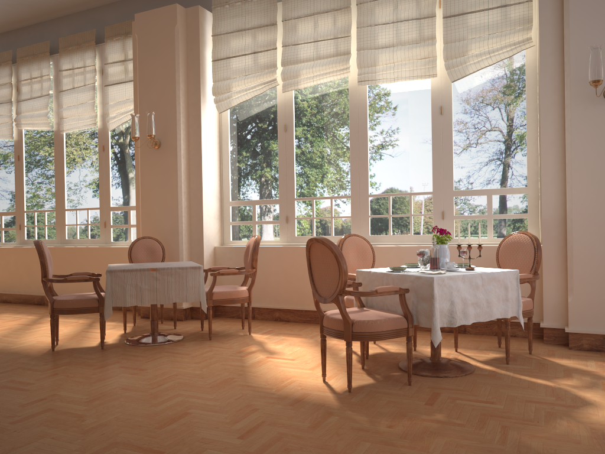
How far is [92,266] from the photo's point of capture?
6.76 metres

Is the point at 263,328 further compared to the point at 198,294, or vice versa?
the point at 263,328

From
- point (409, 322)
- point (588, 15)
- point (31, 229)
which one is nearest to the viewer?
point (409, 322)

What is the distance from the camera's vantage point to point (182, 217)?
18.8 feet

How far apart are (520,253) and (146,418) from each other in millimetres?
2947

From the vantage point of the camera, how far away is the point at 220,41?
19.1 ft

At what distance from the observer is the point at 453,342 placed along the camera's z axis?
174 inches

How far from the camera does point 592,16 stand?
3978 mm

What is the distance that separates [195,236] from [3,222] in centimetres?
378

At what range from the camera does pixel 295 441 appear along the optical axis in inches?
94.6

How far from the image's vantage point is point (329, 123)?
5.48 m

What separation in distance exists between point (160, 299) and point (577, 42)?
3.88m

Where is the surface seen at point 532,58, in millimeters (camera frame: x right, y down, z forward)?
(2028, -1538, 4618)

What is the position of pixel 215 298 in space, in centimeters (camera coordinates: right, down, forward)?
(-77, 58, 469)

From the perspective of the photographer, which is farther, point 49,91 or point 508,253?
point 49,91

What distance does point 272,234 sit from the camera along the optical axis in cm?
579

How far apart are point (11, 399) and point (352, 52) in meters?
4.24

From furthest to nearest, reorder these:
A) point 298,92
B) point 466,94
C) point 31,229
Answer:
1. point 31,229
2. point 298,92
3. point 466,94

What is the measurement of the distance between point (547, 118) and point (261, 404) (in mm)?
3207

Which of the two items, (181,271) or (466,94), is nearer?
(181,271)

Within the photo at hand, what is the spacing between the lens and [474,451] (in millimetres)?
2260

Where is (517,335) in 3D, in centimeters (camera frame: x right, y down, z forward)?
(187, 89, 456)

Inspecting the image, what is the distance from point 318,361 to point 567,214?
2252 mm
